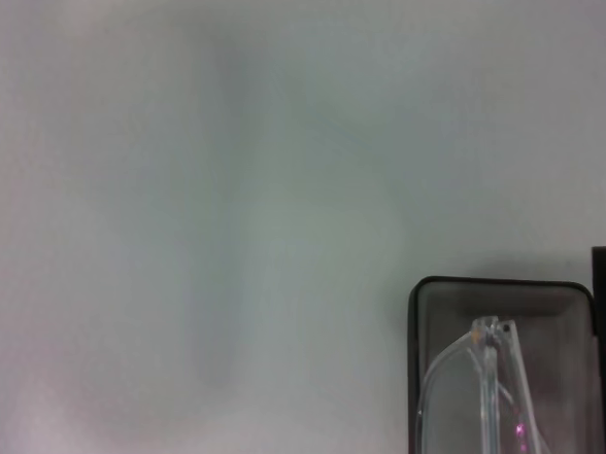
How far off is pixel column 450, row 182 from whoever took this picture in inches? Digits only.
10.7
As seen in the photo, which lies farther from the camera: pixel column 426, row 344 or pixel column 284, row 33?
pixel column 284, row 33
Give the depth of pixel column 489, row 276 relative to the camera. In inches, please. Digits only.
10.3
depth from camera for pixel column 189, row 200
In inches, please. Digits only.
10.3
